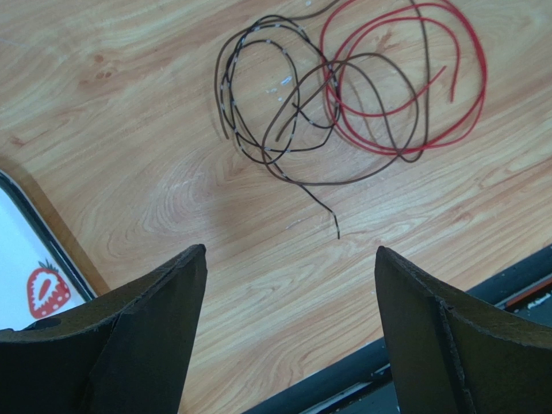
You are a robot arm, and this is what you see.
Report the distance the glossy strawberry-print tray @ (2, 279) lies ahead of the fingertips along the gripper's heading. 4.5 cm
Measure the sideways offset of the glossy strawberry-print tray from the jaws. Left 20.1 cm
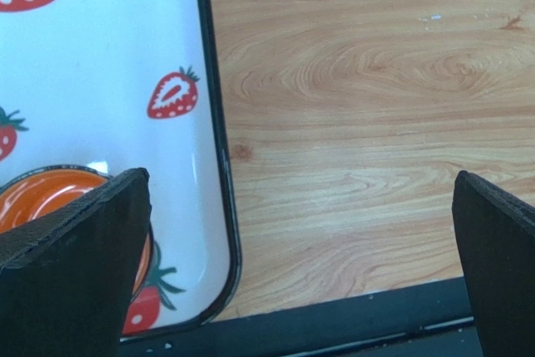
Report the distance the orange round cup lies ahead of the fingertips along the gripper's heading. 6.6 cm
Measure the sideways offset of the orange round cup from the jaws. Left 12.7 cm
